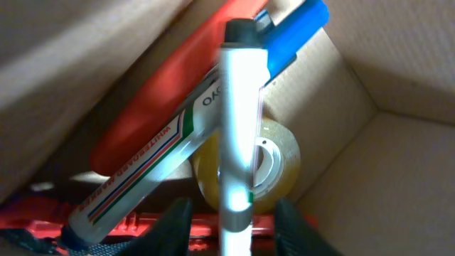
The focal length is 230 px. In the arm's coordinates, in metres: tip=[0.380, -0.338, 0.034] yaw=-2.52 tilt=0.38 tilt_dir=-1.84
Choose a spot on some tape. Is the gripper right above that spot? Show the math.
Tape: pixel (279, 162)
Spot straight below the gripper: (226, 210)
Error right in the image ~ 0.035 m
Error up in the image ~ 0.009 m
Image right, in the arm's axes = (cos(yaw), sin(yaw)) = (cos(-2.52), sin(-2.52)) = (-0.813, -0.582)
Image up, in the arm's axes = (-sin(yaw), cos(yaw)) = (0.582, -0.813)
Move = error right * image right + error up * image up = 0.035 * (-0.813, -0.582) + 0.009 * (0.582, -0.813) = (-0.023, -0.028) m
Goal = tip + move = (0.380, -0.338) + (-0.023, -0.028) = (0.357, -0.366) m
Length of the move = sqrt((-0.023)**2 + (-0.028)**2) = 0.036 m
Lined up (within 0.02 m)? 0.036 >= 0.02, so no
